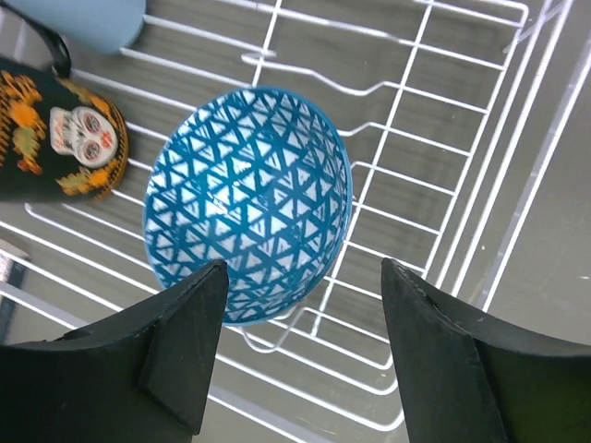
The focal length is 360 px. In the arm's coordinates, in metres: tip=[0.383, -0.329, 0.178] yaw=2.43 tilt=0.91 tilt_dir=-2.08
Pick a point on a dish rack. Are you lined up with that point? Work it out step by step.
Dish rack: at (419, 88)
Going straight down, the gripper lands at: (319, 261)
Offset right in the picture ~ 0.055 m
Offset up in the picture ~ 0.123 m
Picture right, in the arm's axes = (cos(yaw), sin(yaw)) = (cos(2.43), sin(2.43)) = (-0.757, 0.653)
Picture up, in the arm's axes = (-sin(yaw), cos(yaw)) = (-0.653, -0.757)
Move = offset right * picture right + offset up * picture up = 0.055 * (-0.757, 0.653) + 0.123 * (-0.653, -0.757) = (-0.122, -0.057) m
New position = tip + move = (0.383, -0.329) + (-0.122, -0.057) = (0.261, -0.386) m
Length of the move = sqrt((-0.122)**2 + (-0.057)**2) = 0.135 m
Lined up (within 0.02 m)? 0.135 >= 0.02, so no
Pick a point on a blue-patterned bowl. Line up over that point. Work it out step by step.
Blue-patterned bowl: at (251, 186)
Going straight down, the gripper lands at: (319, 261)
Offset right in the picture ~ -0.048 m
Offset up in the picture ~ 0.042 m
Picture right, in the arm's axes = (cos(yaw), sin(yaw)) = (cos(2.43), sin(2.43)) = (-0.757, 0.653)
Picture up, in the arm's axes = (-sin(yaw), cos(yaw)) = (-0.653, -0.757)
Move = offset right * picture right + offset up * picture up = -0.048 * (-0.757, 0.653) + 0.042 * (-0.653, -0.757) = (0.009, -0.063) m
New position = tip + move = (0.383, -0.329) + (0.009, -0.063) = (0.392, -0.392) m
Length of the move = sqrt(0.009**2 + (-0.063)**2) = 0.064 m
Already lined up (within 0.02 m)? 0.064 >= 0.02, so no
